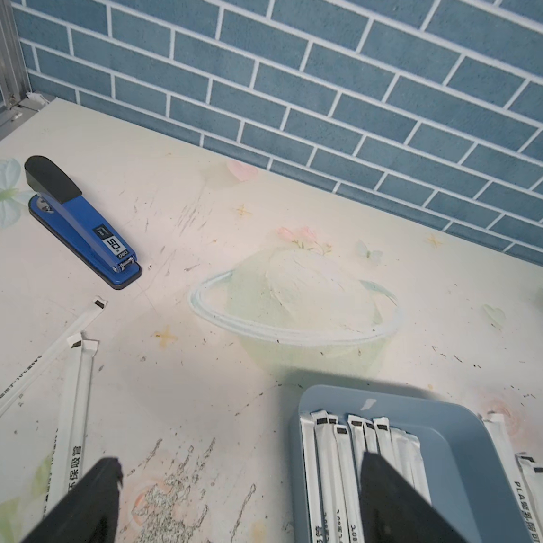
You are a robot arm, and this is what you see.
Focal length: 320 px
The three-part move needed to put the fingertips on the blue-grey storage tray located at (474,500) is 21 centimeters to the right, 20 centimeters down and 11 centimeters forward.
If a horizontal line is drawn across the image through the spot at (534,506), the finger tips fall above it.
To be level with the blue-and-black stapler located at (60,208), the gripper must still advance 25 centimeters.
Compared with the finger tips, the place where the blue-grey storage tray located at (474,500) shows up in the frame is lower.
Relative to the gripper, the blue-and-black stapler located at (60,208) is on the left.
